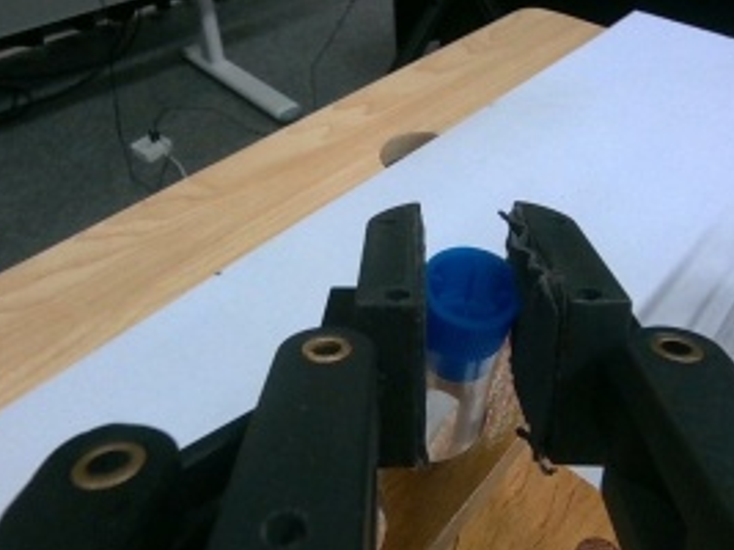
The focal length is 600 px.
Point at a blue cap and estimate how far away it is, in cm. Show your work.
Location: (471, 298)
Edges: (472, 248), (472, 378)
Size in the image = 378 - 248 = 130 px
Actual size: about 2.0 cm
Depth = focal length * actual size / size in the image = 600 * 2.0 / 130 = 9.2 cm
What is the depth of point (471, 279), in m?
0.091
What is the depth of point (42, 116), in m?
1.491
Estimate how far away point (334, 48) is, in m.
1.778
